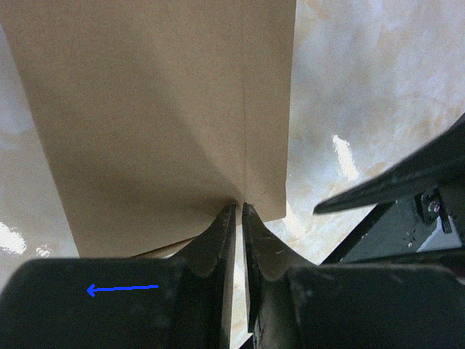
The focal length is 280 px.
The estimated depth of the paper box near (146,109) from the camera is 4.4 inches.
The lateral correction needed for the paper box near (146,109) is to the left.
